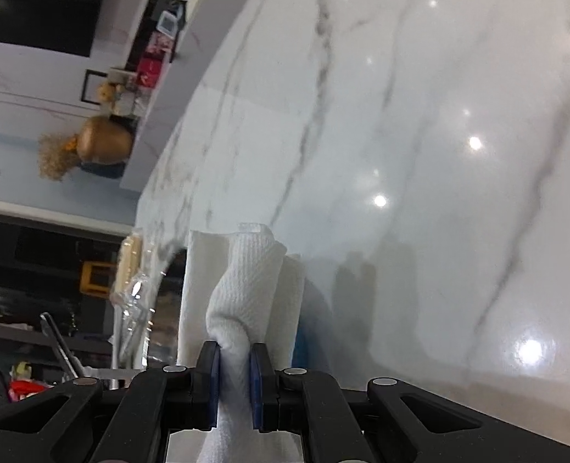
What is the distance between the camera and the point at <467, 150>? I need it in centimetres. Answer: 15.6 centimetres
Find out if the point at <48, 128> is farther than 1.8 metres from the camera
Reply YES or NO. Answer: YES
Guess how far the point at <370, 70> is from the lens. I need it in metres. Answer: 0.224 metres
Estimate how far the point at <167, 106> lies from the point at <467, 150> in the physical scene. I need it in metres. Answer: 2.038 metres
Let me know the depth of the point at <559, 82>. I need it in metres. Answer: 0.118 metres
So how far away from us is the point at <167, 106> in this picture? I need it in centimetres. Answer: 198.1 centimetres
